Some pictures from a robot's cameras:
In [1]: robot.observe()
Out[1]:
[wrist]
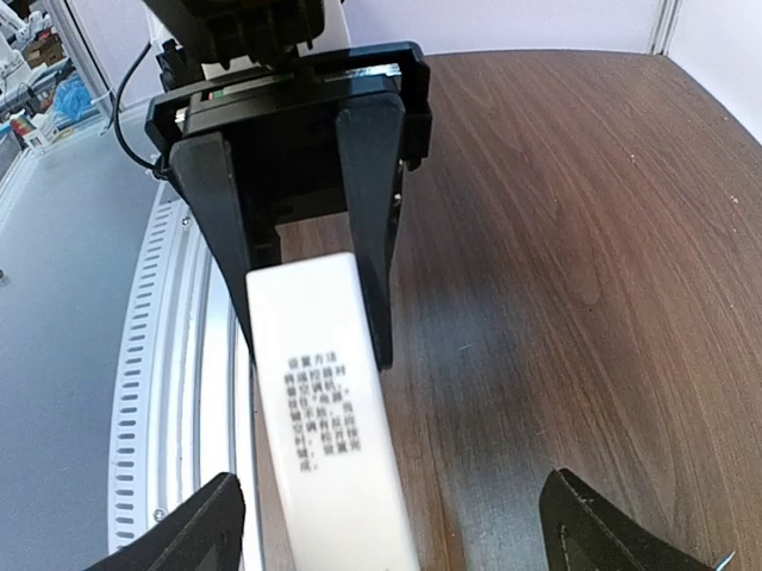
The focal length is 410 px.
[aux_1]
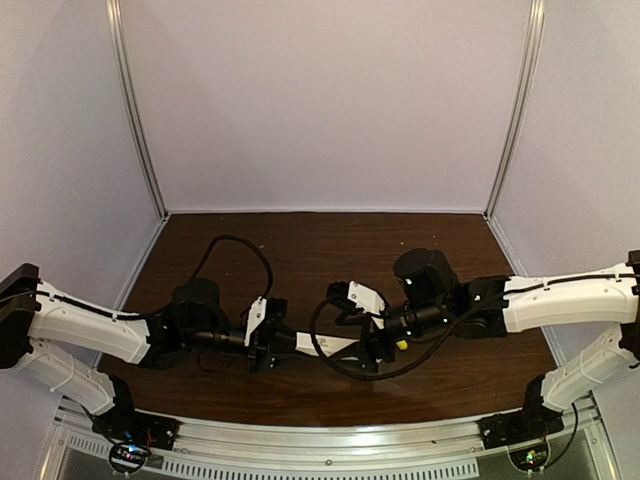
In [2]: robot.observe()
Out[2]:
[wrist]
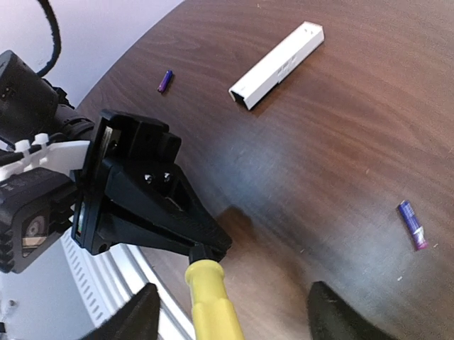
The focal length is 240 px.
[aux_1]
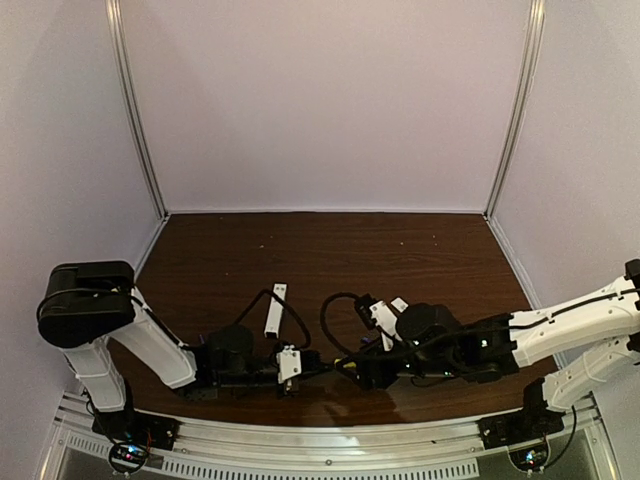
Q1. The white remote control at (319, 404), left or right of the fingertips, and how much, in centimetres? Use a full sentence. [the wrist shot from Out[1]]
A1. Seen from the wrist camera, the white remote control at (319, 404) is offset from the fingertips by 1.6 centimetres to the left.

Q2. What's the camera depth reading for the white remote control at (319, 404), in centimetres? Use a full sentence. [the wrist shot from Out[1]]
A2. Judging by eye, the white remote control at (319, 404) is 8.6 centimetres from the camera.

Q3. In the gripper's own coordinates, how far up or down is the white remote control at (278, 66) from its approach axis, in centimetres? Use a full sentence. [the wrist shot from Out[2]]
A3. The gripper's vertical error to the white remote control at (278, 66), expressed in its own frame, is 9.2 centimetres up.

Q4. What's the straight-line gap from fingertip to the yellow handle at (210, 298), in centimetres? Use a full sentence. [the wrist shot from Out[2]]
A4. The yellow handle at (210, 298) sits 1.2 centimetres from the gripper's fingertips.

